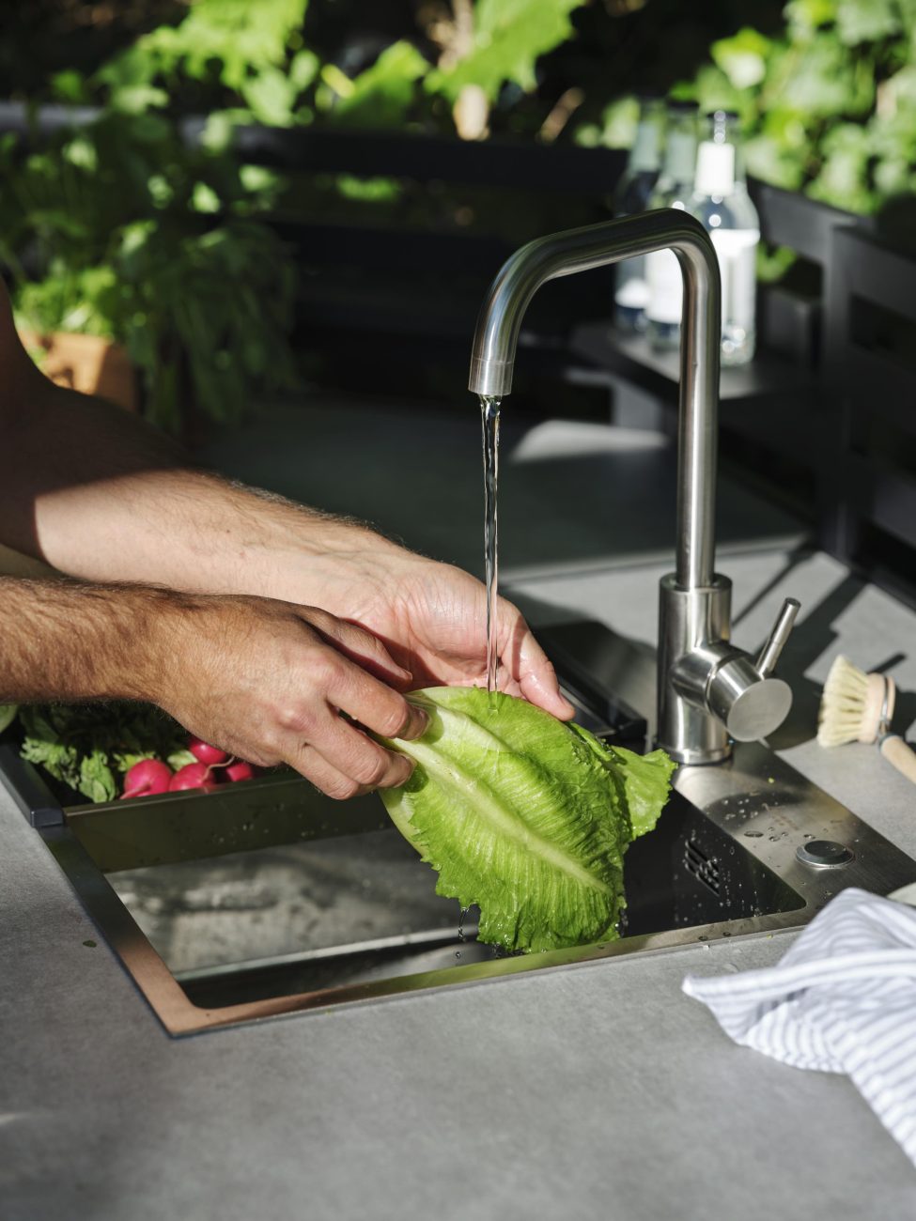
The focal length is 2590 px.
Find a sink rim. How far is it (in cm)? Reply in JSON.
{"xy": [364, 992], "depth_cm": 162.1}
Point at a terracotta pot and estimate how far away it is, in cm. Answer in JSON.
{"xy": [86, 365], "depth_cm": 270.5}
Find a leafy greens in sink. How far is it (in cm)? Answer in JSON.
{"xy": [525, 814], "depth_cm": 175.8}
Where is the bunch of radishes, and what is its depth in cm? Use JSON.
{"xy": [188, 774], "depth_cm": 193.3}
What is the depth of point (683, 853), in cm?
189.7
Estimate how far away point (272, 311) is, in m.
2.881
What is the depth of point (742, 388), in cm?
243.1
